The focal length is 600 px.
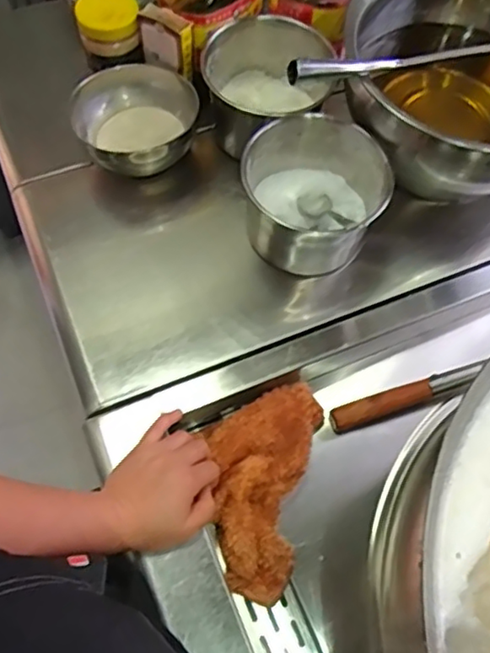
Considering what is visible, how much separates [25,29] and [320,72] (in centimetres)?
46.4

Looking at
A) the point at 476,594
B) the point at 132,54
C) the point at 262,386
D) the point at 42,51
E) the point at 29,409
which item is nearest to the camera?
the point at 476,594

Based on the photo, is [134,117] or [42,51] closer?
[134,117]

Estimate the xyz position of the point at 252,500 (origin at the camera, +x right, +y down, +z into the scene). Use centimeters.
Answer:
(0.8, 16.9, 59.0)

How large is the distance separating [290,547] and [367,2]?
564 millimetres

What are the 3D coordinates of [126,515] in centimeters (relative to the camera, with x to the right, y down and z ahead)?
(-9.9, 15.7, 50.6)

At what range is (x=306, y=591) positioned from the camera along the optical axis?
0.588 meters

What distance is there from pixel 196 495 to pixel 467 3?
0.595 m

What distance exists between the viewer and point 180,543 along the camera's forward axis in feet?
1.749

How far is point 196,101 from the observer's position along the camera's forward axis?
0.694 m

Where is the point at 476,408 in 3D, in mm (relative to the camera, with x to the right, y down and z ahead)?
(177, 63, 461)

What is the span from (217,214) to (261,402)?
22.8 cm

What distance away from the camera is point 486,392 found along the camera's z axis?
1.524 ft

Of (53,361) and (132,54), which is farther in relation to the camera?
(53,361)

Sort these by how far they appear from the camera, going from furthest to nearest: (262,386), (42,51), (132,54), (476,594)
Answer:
(42,51) > (132,54) > (262,386) > (476,594)

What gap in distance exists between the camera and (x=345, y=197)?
0.686 meters

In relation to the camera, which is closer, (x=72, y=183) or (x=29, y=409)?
(x=72, y=183)

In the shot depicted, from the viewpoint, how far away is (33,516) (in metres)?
0.445

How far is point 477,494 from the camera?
0.441m

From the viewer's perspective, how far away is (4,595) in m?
0.276

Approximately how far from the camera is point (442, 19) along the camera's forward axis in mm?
685

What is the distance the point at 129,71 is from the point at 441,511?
0.570m

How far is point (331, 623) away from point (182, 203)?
55.9 cm
